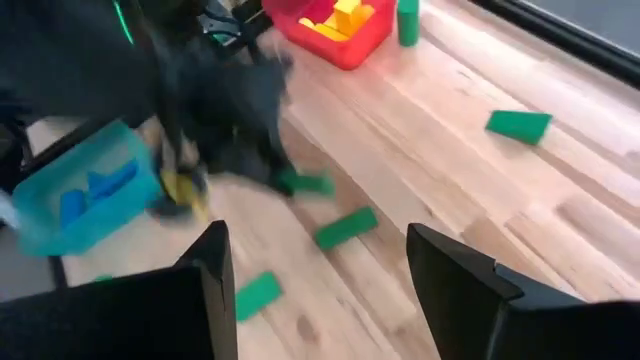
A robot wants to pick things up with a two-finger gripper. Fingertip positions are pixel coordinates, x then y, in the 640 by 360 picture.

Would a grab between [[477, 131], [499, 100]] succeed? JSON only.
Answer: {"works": false, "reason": "misses"}

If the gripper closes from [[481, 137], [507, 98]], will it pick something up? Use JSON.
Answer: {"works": false, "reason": "slips"}

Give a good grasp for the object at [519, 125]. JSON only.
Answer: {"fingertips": [[508, 148], [534, 107]]}

